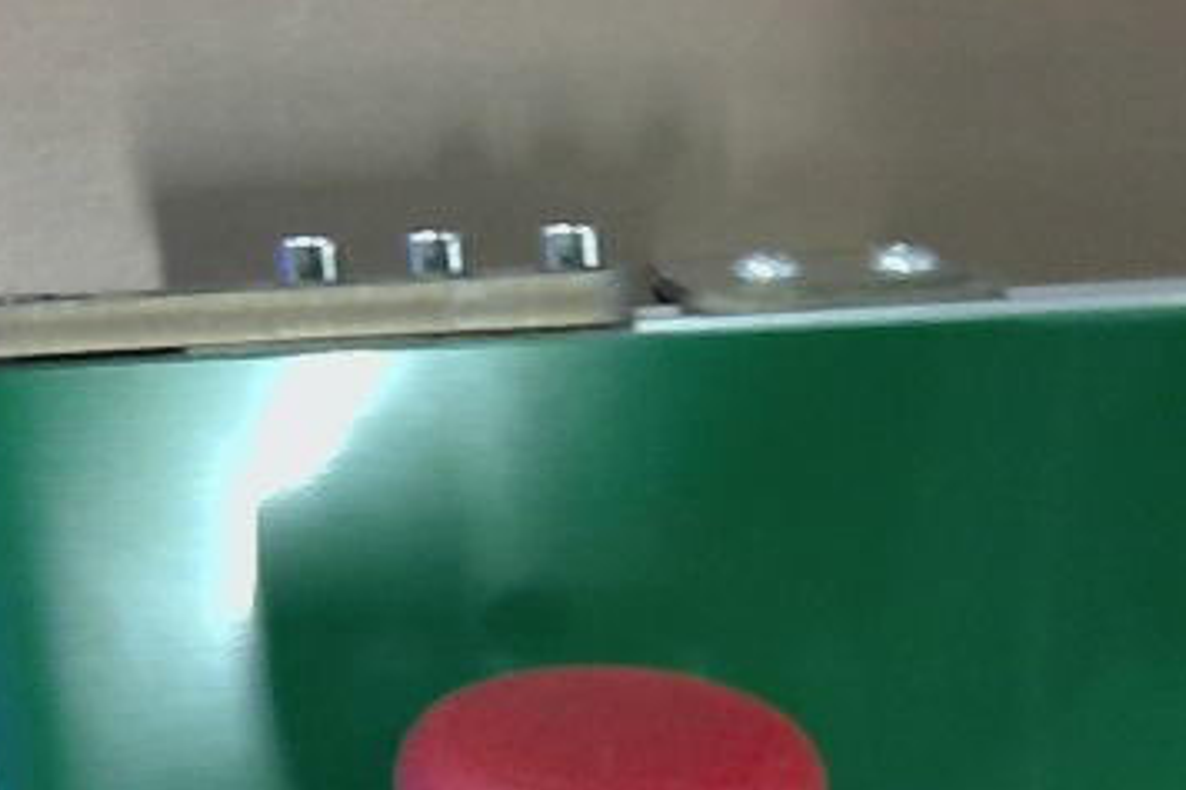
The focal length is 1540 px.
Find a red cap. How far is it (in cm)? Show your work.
Location: (614, 788)
Endpoints: (398, 786), (824, 786)
Size in pixels = 824 - 398 = 426 px
Actual size ≈ 3.9 cm
Distance = focal length * actual size / size in pixels = 1540 * 3.9 / 426 = 14.1 cm
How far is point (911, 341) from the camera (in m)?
0.162
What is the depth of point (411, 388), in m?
0.164
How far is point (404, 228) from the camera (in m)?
0.229
